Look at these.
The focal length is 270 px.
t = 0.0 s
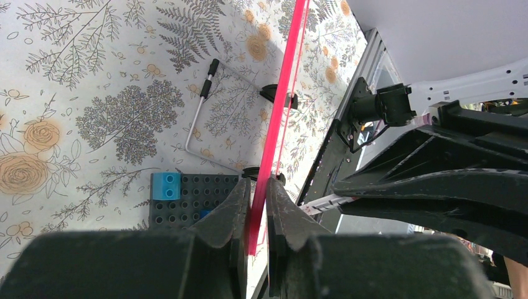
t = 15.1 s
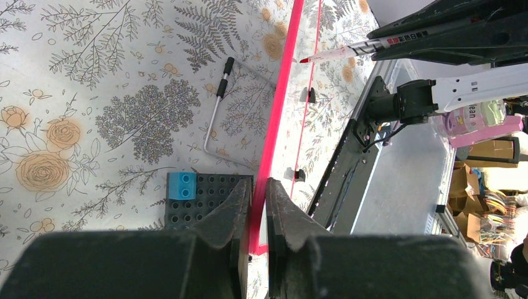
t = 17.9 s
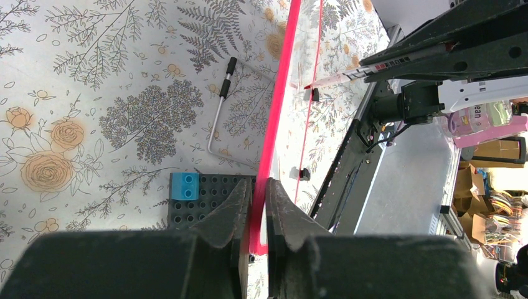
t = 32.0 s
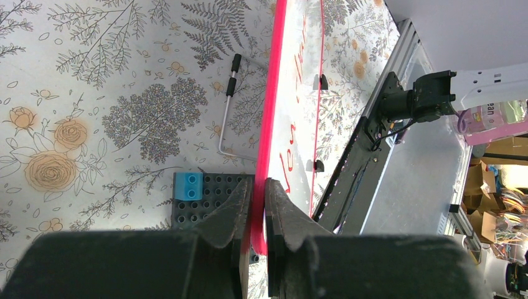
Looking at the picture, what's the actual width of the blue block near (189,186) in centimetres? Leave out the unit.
3.3
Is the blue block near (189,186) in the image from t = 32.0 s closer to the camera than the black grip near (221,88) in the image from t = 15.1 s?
yes
